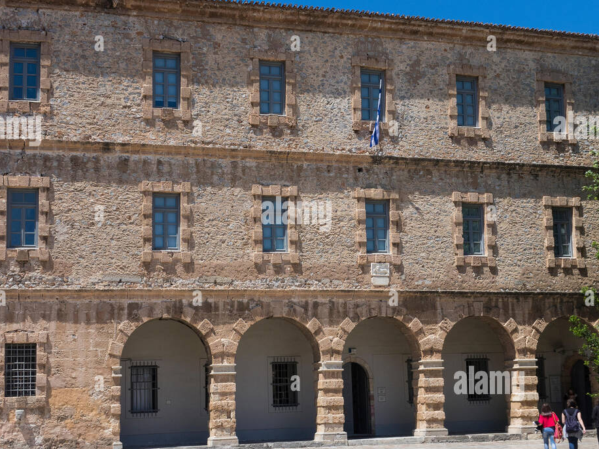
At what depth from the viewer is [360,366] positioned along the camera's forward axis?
26.9 m

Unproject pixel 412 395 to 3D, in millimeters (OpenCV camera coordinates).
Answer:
(3527, 5327, 26459)

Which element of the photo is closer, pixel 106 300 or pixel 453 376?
pixel 106 300

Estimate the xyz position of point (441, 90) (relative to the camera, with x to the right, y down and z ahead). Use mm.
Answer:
(4267, -4020, 25758)

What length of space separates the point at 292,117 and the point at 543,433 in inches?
427

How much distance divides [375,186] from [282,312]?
4.58 metres

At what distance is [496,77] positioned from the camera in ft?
86.4

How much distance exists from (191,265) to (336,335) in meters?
4.50

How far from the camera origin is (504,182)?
2587 cm

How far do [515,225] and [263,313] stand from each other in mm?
8314

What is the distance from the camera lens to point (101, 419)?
70.5ft

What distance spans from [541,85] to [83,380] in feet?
53.2

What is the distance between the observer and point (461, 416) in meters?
27.1

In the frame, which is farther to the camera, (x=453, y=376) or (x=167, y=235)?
(x=453, y=376)

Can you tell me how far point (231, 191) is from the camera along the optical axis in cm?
2344

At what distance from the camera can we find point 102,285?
2207cm

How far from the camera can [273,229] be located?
23.7 m

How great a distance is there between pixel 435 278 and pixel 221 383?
22.8 ft

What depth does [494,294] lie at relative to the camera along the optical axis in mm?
25090

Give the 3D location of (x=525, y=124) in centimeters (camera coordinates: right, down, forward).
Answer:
(695, -308, 2640)
